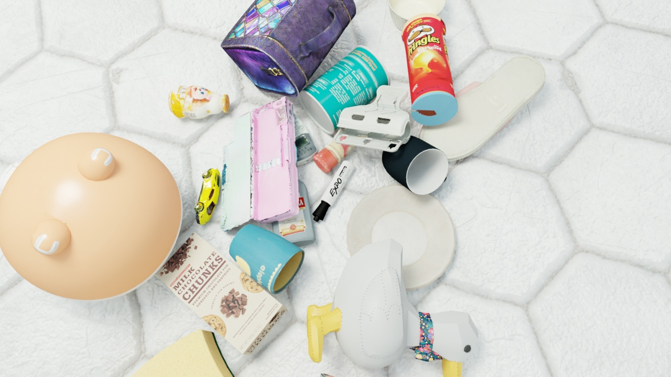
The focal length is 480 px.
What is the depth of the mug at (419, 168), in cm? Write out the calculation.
Opposite edges: (383, 151), (436, 189)
Actual size across the line of sight ≈ 11.6 cm
Size in pixels = √((436 − 383)² + (189 − 151)²) = 65 px
Depth = focal length × actual size ÷ size in pixels = 480 × 11.6 ÷ 65 = 85.7 cm
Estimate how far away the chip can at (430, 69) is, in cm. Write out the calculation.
Opposite edges: (423, 14), (436, 125)
Actual size across the line of sight ≈ 20.8 cm
Size in pixels = √((436 − 423)² + (125 − 14)²) = 112 px
Depth = focal length × actual size ÷ size in pixels = 480 × 20.8 ÷ 112 = 89.1 cm
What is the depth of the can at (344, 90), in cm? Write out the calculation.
Opposite edges: (310, 117), (378, 60)
Actual size across the line of sight ≈ 16.6 cm
Size in pixels = √((378 − 310)² + (117 − 60)²) = 89 px
Depth = focal length × actual size ÷ size in pixels = 480 × 16.6 ÷ 89 = 89.5 cm
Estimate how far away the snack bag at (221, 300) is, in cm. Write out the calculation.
Opposite edges: (173, 255), (271, 339)
Actual size across the line of sight ≈ 21.5 cm
Size in pixels = √((271 − 173)² + (339 − 255)²) = 129 px
Depth = focal length × actual size ÷ size in pixels = 480 × 21.5 ÷ 129 = 80.0 cm
